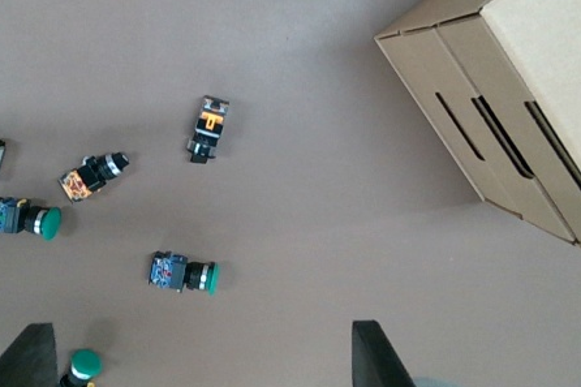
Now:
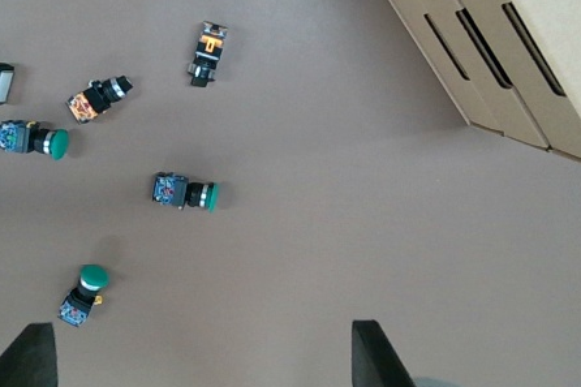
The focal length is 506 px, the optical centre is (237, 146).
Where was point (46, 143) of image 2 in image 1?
[37, 223]
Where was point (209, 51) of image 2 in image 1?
[209, 128]
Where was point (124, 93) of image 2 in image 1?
[119, 170]
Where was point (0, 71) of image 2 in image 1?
out of view
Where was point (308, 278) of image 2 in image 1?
[314, 363]
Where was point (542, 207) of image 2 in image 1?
[563, 287]
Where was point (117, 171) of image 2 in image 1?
[112, 250]
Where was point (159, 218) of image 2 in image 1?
[156, 300]
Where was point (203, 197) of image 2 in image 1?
[203, 279]
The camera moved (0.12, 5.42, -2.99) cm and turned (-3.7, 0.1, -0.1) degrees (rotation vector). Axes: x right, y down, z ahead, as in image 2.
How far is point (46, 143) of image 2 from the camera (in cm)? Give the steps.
In image 1: (37, 223)
Lens distortion: small
With the camera's turn undone = (37, 223) rotated by (3.7, -0.1, 0.1) degrees = (37, 190)
Shift in y = 190 − 143 = 47 px
Pixels from centre = 190 − 146 = 44 px
Depth = (focal length × move down − pixels from centre × move ahead) ÷ shift = (506 × 5.42 − 44 × (-2.99)) ÷ 47 = (2742.52 − (-131.56)) ÷ 47 = 2874.08 ÷ 47 = 61.2 cm
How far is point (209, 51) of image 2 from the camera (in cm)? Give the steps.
In image 1: (209, 128)
Lens distortion: small
With the camera's turn undone = (209, 128) rotated by (3.7, -0.1, 0.1) degrees = (208, 95)
Shift in y = 95 − 51 = 44 px
Pixels from centre = 95 − 146 = -51 px
Depth = (focal length × move down − pixels from centre × move ahead) ÷ shift = (506 × 5.42 − (-51) × (-2.99)) ÷ 44 = (2742.52 − 152.49) ÷ 44 = 2590.03 ÷ 44 = 58.9 cm
